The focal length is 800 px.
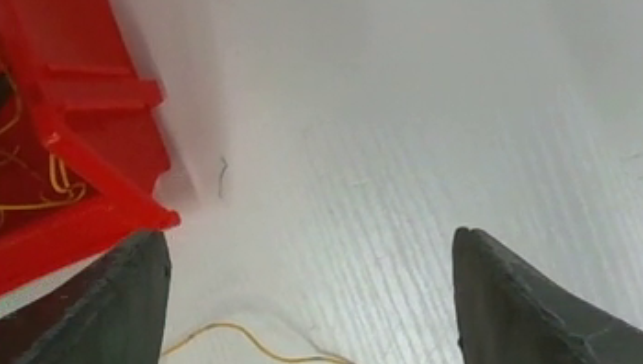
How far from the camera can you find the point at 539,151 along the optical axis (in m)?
0.280

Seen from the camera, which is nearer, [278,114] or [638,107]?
[638,107]

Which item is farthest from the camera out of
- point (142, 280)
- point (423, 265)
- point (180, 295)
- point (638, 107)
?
point (180, 295)

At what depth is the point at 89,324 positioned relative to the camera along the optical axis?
0.324 ft

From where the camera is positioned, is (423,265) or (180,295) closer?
(423,265)

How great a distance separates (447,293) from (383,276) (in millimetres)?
26

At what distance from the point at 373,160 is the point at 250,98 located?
5.8 centimetres

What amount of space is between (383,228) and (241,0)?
10.7cm

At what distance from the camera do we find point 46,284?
0.368 meters

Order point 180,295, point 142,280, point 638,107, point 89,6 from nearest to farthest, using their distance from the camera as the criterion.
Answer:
point 142,280, point 638,107, point 89,6, point 180,295

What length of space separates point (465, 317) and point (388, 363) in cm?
17.8

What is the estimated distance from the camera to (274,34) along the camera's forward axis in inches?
12.35

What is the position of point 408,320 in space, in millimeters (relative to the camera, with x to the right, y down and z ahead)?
(33, 53, 306)

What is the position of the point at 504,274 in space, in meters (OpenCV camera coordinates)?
(0.026, 0.013, 0.115)

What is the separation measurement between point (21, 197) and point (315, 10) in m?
0.163

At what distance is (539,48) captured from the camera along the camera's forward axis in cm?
27.6

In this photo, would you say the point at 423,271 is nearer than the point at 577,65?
No

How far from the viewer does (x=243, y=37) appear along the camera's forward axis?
0.320 metres

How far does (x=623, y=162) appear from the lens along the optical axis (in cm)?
26.9

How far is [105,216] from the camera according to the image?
307 millimetres

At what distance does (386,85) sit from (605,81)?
0.078 meters

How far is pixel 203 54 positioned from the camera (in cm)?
32.8

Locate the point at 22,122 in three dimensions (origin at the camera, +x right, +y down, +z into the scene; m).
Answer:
(-0.137, -0.028, 0.362)
